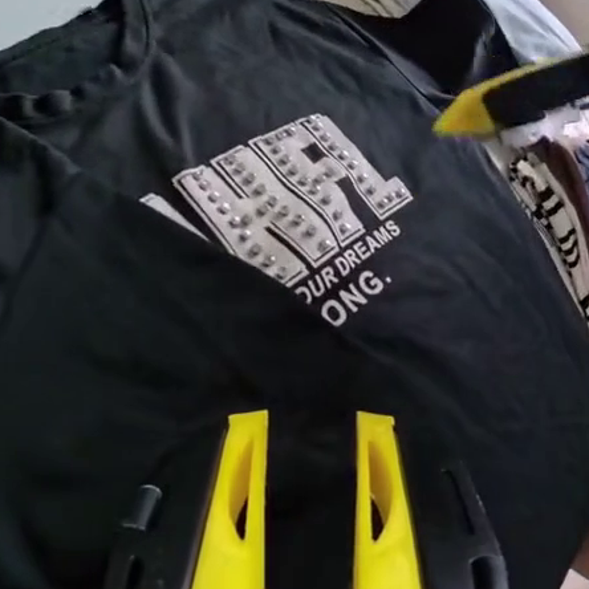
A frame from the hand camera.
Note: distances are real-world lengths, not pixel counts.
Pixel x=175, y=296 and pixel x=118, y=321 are 1.5 inches apart.
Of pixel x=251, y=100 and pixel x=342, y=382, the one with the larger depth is pixel x=251, y=100.
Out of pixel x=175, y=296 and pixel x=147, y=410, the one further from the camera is pixel x=175, y=296.
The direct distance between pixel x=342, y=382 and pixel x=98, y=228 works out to 7.4 inches.
